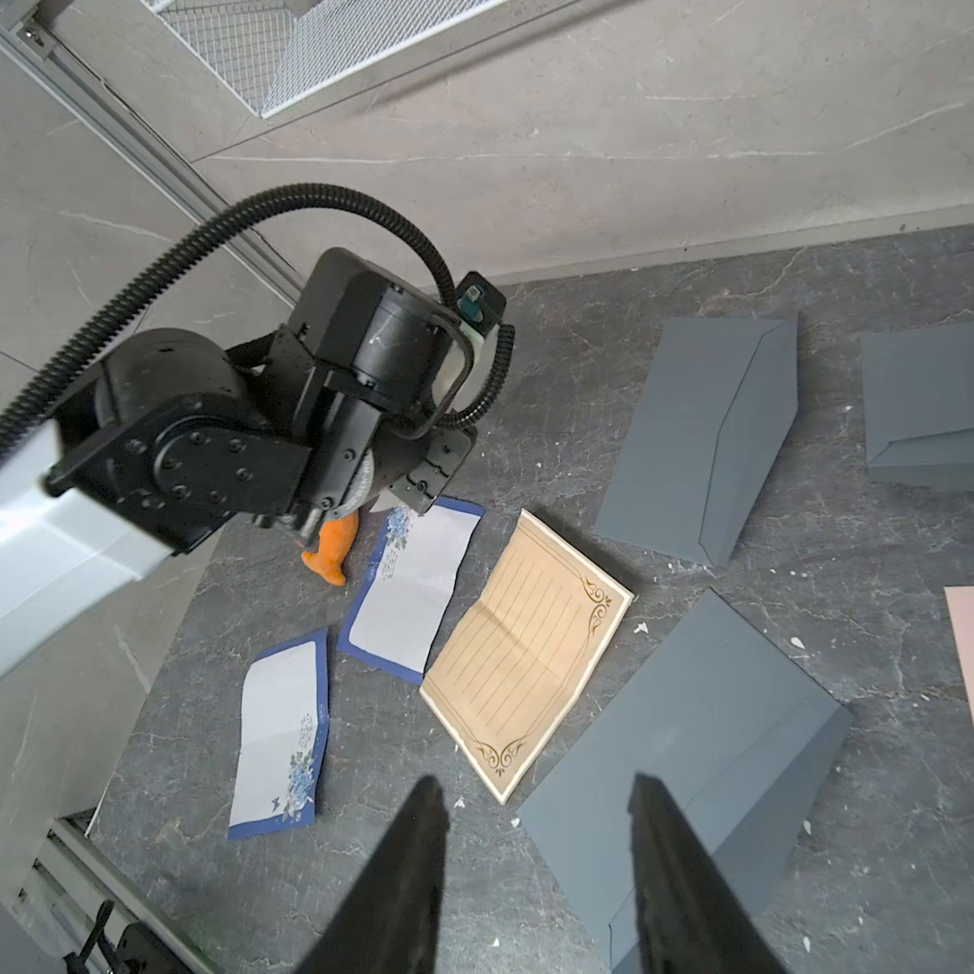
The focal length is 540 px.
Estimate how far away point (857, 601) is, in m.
0.373
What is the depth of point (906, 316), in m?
0.436
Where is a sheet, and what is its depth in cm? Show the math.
Pixel: (505, 681)
Endpoints: (463, 752), (579, 552)
Apparent size = √((579 - 463)² + (752 - 552)²) = 231 px
Actual size ≈ 18.5 cm
Depth = focal length × actual size / apparent size = 540 × 18.5 / 231 = 43.2 cm
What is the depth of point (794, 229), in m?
0.527
